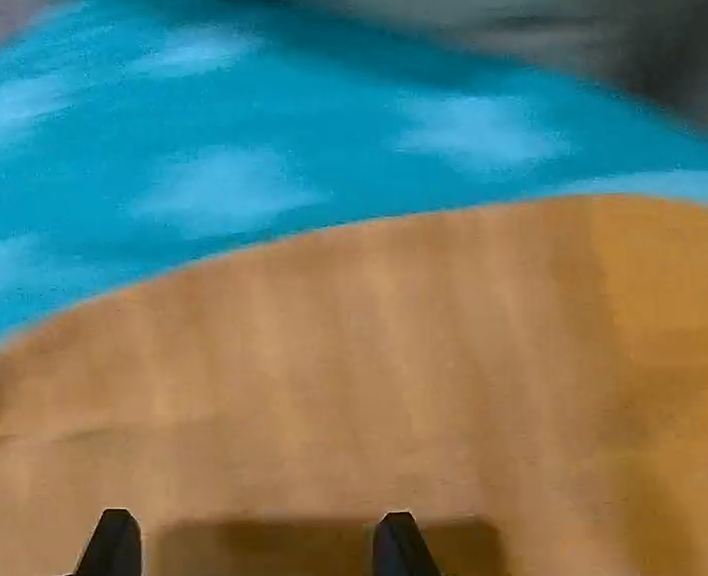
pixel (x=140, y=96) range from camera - 26.9cm
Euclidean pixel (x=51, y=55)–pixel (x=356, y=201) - 20.7cm
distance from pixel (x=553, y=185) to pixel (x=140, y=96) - 18.2cm
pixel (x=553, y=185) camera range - 21.8cm
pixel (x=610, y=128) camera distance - 23.3cm
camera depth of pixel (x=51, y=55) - 30.3cm
